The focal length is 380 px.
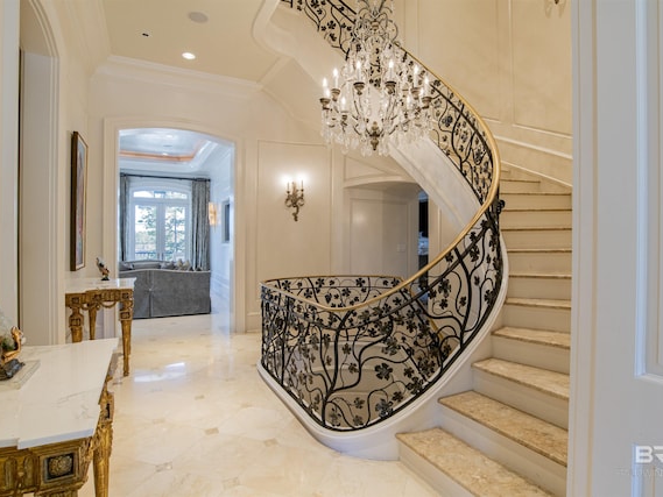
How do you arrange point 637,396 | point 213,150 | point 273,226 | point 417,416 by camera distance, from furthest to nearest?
point 213,150, point 273,226, point 417,416, point 637,396

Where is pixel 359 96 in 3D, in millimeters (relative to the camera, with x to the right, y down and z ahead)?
(255, -1382, 3427)

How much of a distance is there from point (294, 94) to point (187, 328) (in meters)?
4.12

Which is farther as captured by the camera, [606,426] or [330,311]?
[330,311]

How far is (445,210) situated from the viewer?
407 centimetres

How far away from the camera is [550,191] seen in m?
4.30

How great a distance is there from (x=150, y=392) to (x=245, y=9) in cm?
400

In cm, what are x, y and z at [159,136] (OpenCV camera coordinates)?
(-382, -249, 852)

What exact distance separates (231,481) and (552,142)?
4.87 m

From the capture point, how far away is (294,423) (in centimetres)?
305

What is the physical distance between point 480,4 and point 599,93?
549cm

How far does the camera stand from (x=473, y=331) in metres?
2.67

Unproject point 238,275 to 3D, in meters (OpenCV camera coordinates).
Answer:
(-1.45, 0.42, 5.97)

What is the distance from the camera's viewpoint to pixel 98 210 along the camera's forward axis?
511cm

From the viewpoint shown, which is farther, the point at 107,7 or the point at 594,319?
the point at 107,7

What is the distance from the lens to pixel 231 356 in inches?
189

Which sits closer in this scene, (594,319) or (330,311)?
(594,319)

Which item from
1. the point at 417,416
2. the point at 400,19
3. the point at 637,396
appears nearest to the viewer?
the point at 637,396

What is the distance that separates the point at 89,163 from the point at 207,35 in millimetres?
2269

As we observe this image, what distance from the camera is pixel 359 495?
2.14 metres

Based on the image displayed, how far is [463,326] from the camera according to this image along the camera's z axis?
8.46ft

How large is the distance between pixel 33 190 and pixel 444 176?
355 centimetres

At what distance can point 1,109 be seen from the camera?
1742mm
